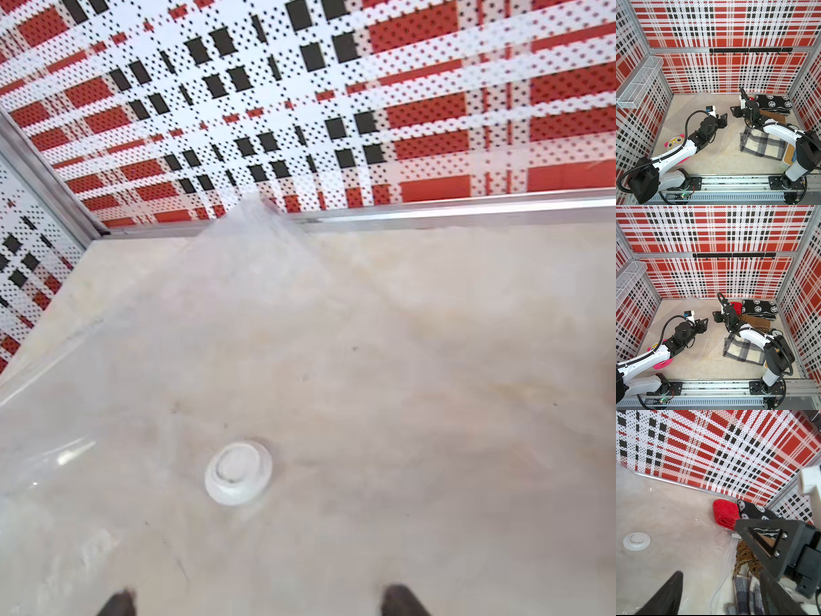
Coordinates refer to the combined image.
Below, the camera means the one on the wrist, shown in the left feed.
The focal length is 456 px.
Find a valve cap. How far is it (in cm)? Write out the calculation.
Position in the image: (237, 472)
Opposite edges: (215, 501), (262, 446)
Span in pixels = sqrt((262 - 215)^2 + (501 - 446)^2) = 72 px
Physical span: about 5.6 cm
Depth = focal length * physical span / span in pixels = 456 * 5.6 / 72 = 35.5 cm
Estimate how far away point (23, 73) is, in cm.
54.4
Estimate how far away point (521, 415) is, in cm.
30.1
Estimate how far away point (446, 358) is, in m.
0.35
